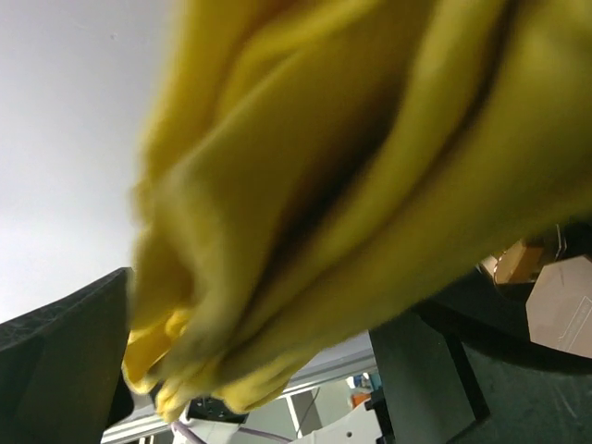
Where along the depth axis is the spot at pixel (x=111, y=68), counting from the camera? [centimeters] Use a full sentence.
Looking through the camera, the spot at pixel (x=111, y=68) is about 46.9 cm away.

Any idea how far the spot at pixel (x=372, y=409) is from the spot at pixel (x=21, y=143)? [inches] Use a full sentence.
The Euclidean distance from the spot at pixel (x=372, y=409) to the spot at pixel (x=21, y=143) measures 22.0 in.

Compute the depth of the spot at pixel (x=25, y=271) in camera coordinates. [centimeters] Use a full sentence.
Along the camera's viewing axis, the spot at pixel (x=25, y=271) is 61.6 cm out.

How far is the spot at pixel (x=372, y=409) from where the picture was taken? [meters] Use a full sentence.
From where the picture was taken, the spot at pixel (x=372, y=409) is about 0.477 m away.

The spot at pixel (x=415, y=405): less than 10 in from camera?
Yep.

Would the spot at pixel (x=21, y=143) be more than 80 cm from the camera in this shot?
Nope.

